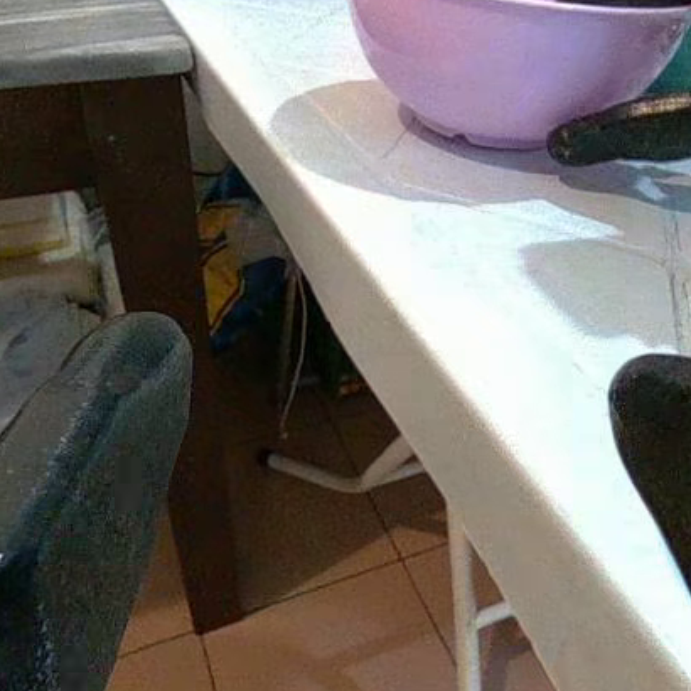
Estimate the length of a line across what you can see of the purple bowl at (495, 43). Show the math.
Actual size: about 12.0 cm
Endpoints: (355, 31), (669, 59)
Size in pixels = sqrt((669 - 355)^2 + (59 - 31)^2) = 315 px
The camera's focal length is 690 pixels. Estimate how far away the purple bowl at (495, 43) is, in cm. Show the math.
Distance from the camera = focal length * actual size / size in pixels = 690 * 12.0 / 315 = 26.3 cm
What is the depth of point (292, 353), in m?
1.010
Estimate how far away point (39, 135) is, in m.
0.400
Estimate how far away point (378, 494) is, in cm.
99.4
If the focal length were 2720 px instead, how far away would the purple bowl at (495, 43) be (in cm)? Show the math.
Distance from the camera = focal length * actual size / size in pixels = 2720 * 12.0 / 315 = 103.6 cm
